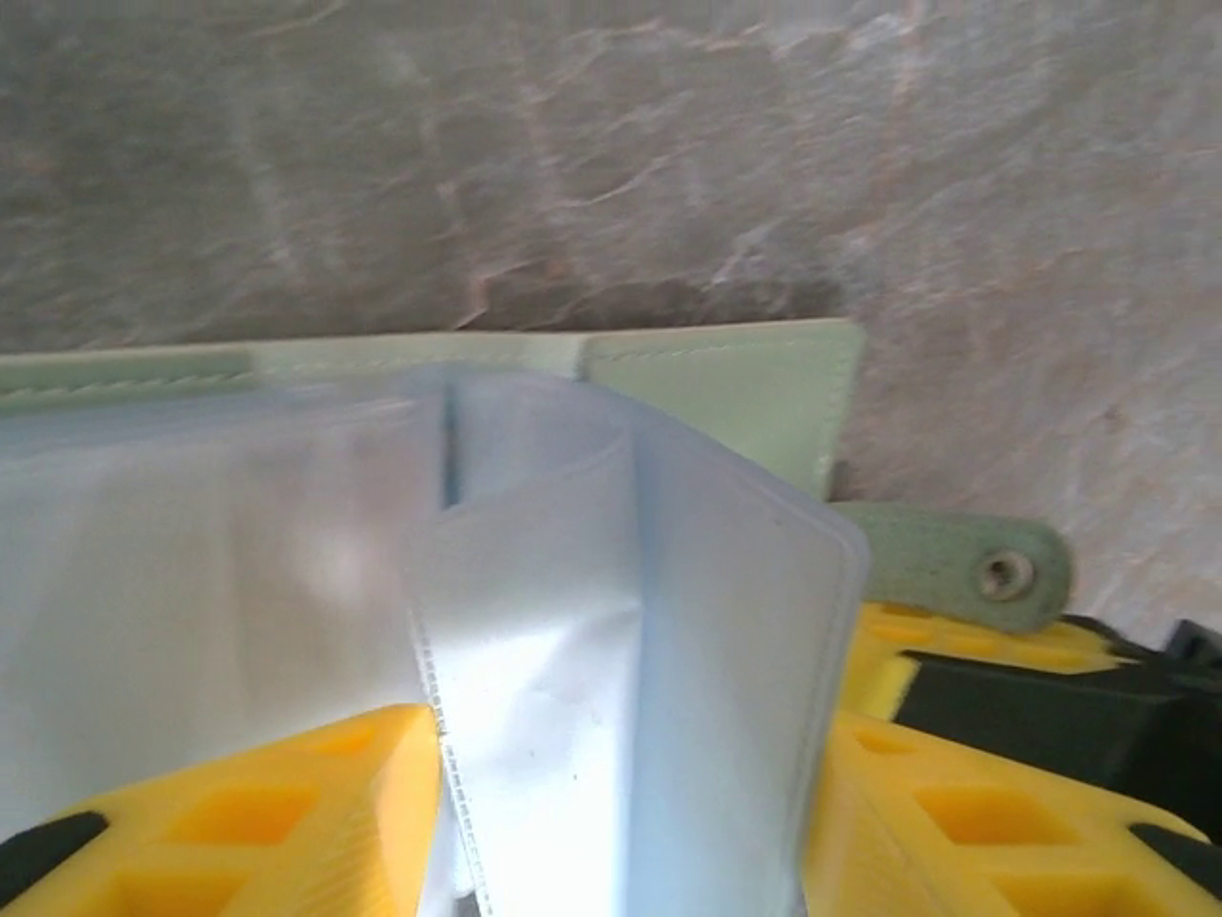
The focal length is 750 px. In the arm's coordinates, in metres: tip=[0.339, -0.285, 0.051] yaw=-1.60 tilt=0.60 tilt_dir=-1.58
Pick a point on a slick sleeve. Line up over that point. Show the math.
Slick sleeve: at (631, 575)
Spot straight below the gripper: (559, 681)
Offset right in the picture ≈ 0.012 m
Offset up in the picture ≈ 0.012 m
Picture right, in the arm's axes = (cos(yaw), sin(yaw)) = (cos(-1.60), sin(-1.60)) = (-0.029, -1.000)
Picture up, in the arm's axes = (-sin(yaw), cos(yaw)) = (1.000, -0.029)
Move = offset right · picture right + offset up · picture up = 0.012 · (-0.029, -1.000) + 0.012 · (1.000, -0.029) = (0.012, -0.012) m
Target = tip + move = (0.339, -0.285) + (0.012, -0.012) = (0.351, -0.297) m
Length of the move = √(0.012² + (-0.012)²) = 0.017 m
Lined up before the move (within 0.02 m)? 0.017 < 0.02, so yes
